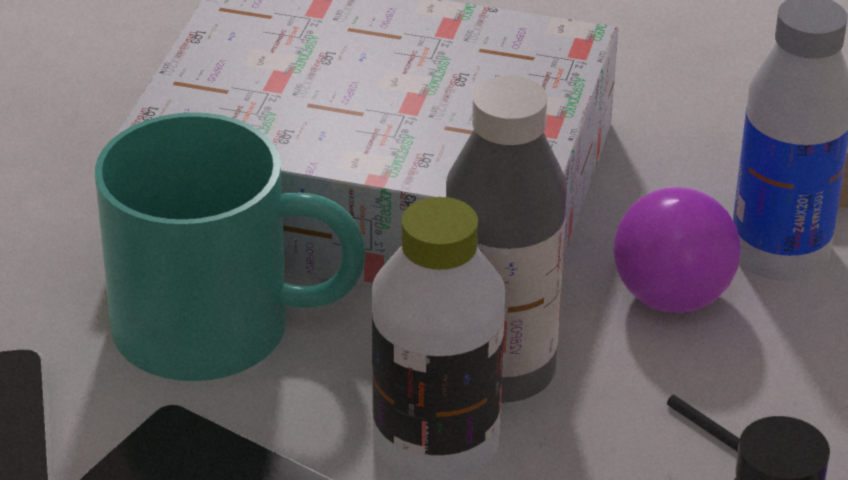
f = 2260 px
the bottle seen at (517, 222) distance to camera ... 36.2 inches
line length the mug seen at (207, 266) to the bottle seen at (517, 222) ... 5.3 inches
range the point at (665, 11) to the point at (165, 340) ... 15.1 inches
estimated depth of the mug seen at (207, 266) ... 37.4 inches
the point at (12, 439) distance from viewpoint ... 37.3 inches
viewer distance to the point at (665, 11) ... 48.1 inches
